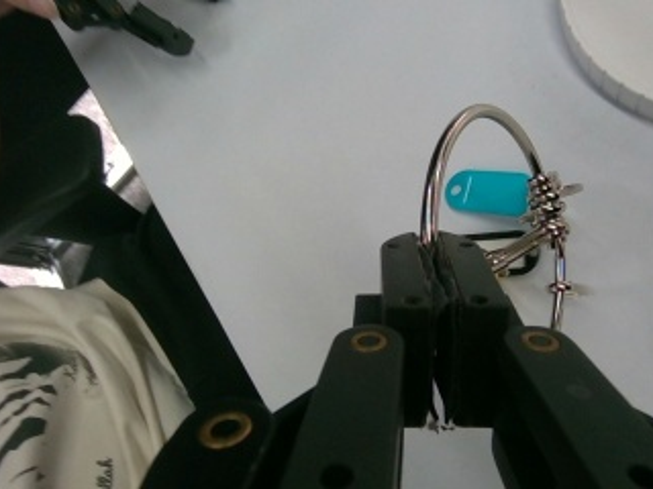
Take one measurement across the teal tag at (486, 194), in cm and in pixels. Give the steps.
True size ≈ 2.0 cm
Opposite edges: (485, 213), (488, 172)
Apparent size = √((488 - 485)² + (213 - 172)²) = 41 px
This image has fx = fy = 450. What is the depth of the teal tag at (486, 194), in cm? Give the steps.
Distance = focal length × true size / apparent size = 450 × 2.0 / 41 = 22.0 cm
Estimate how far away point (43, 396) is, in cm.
33.8
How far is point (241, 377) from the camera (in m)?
0.35
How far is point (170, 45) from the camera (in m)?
0.30
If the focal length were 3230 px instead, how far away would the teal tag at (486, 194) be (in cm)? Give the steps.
Distance = focal length × true size / apparent size = 3230 × 2.0 / 41 = 157.6 cm
